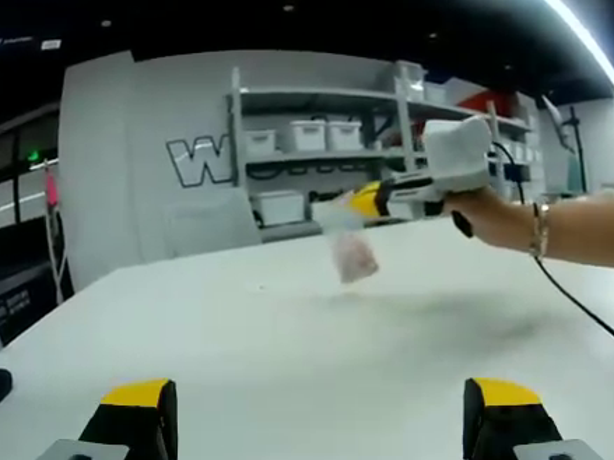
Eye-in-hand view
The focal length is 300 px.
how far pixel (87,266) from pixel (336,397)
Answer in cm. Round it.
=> Approximately 300 cm.
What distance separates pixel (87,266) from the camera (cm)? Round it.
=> About 228 cm from the camera.
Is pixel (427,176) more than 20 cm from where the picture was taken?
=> Yes
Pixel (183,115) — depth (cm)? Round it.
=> Around 252 cm.
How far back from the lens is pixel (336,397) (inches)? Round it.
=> I'd say 8 in.
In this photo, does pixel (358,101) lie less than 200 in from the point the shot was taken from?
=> Yes
